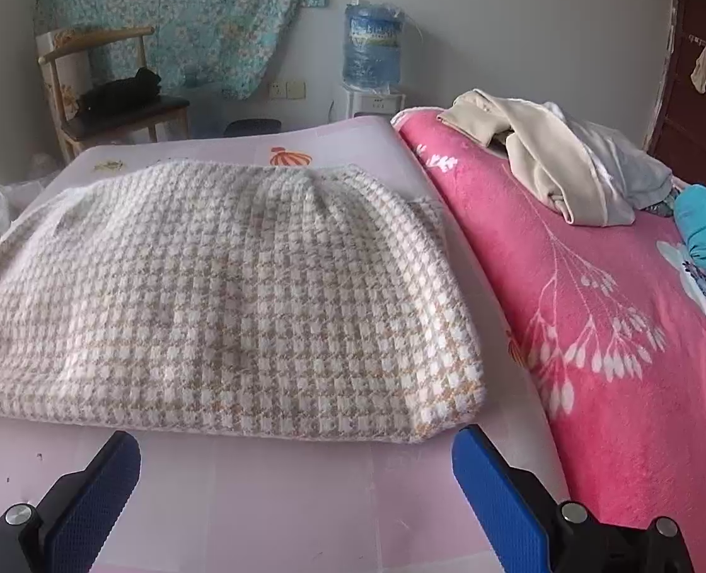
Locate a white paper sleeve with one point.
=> not visible
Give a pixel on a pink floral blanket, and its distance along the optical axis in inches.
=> (x=613, y=313), 12.1 inches
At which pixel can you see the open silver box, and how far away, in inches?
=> open silver box not found
